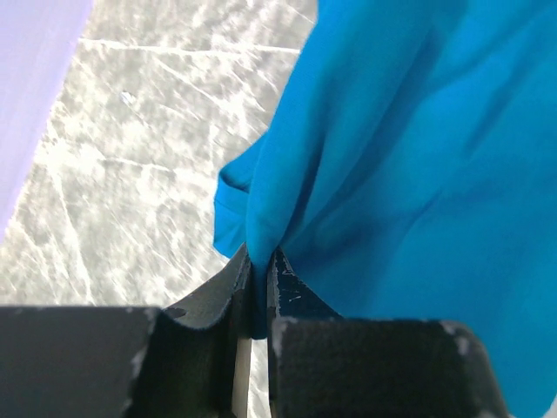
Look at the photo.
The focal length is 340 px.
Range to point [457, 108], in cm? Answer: 16.2 centimetres
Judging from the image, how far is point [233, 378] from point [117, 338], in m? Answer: 0.036 metres
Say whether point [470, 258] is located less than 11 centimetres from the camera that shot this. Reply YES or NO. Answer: NO
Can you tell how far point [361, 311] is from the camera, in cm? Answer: 16.6 centimetres
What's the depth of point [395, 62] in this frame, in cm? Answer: 14.9 centimetres
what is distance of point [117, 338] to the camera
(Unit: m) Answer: 0.032 metres
